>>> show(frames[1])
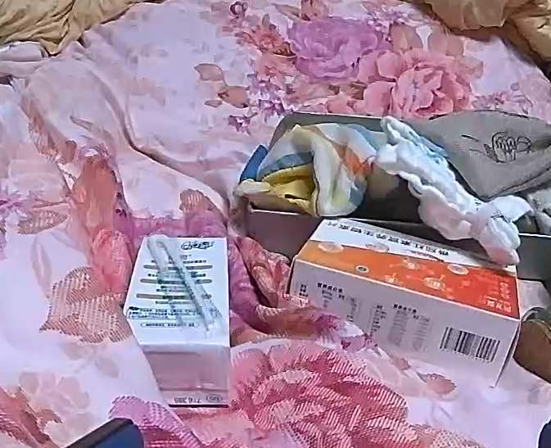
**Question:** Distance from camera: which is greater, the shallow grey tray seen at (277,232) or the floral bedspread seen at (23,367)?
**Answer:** The shallow grey tray

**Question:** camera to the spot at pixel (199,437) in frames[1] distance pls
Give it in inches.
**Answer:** 9.3 inches

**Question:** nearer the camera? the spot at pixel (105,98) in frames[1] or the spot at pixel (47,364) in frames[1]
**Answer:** The spot at pixel (47,364) in frames[1]

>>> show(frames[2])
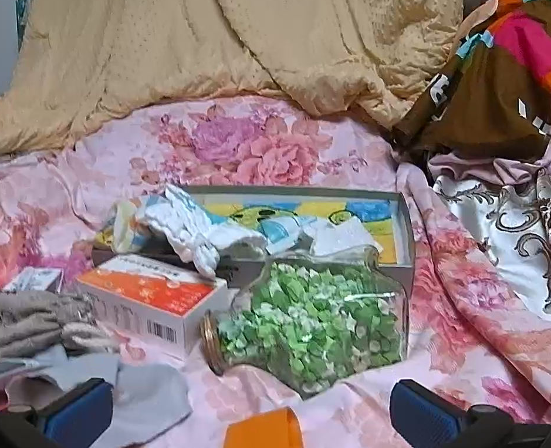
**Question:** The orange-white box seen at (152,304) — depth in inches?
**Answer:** 13.5 inches

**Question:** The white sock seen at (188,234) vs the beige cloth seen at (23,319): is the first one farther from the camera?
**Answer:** Yes

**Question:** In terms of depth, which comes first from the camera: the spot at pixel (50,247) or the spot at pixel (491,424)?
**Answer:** The spot at pixel (491,424)

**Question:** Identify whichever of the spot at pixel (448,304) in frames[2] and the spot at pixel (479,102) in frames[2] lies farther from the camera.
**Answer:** The spot at pixel (479,102) in frames[2]

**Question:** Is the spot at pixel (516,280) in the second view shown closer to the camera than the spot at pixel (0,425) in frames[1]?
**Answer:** No

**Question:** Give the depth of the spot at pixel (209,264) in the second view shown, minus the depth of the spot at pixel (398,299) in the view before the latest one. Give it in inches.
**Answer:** 2.4 inches

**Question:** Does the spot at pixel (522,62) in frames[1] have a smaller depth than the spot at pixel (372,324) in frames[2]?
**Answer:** No

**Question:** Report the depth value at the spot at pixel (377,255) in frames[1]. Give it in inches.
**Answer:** 13.2 inches

